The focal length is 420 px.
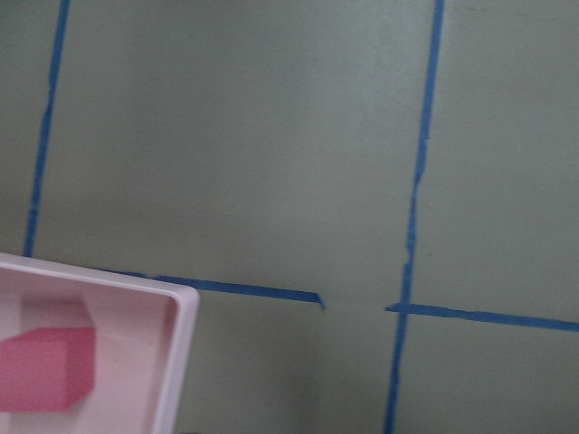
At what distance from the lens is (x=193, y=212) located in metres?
0.439

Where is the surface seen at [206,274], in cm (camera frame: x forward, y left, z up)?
(43.6, 8.7, -6.1)

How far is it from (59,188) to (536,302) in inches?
20.23

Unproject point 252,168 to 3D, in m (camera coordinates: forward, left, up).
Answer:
(0.442, 0.040, 0.050)

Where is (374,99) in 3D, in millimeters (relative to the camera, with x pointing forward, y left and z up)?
(446, -89, 124)

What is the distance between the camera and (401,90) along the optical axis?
0.446m

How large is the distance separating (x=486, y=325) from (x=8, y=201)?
0.516m

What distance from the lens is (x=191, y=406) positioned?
42.8 cm

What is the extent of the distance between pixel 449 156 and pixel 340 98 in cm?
13.1

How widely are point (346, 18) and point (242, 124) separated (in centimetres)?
16.1

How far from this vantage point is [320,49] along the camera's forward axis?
0.449 m

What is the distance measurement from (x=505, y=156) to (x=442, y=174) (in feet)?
0.226

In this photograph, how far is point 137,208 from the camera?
1.443 feet

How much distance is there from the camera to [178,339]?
337 millimetres

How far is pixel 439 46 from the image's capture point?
44.9 centimetres

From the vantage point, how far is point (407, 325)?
432 mm

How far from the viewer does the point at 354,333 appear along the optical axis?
1.416ft

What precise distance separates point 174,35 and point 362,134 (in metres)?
0.229
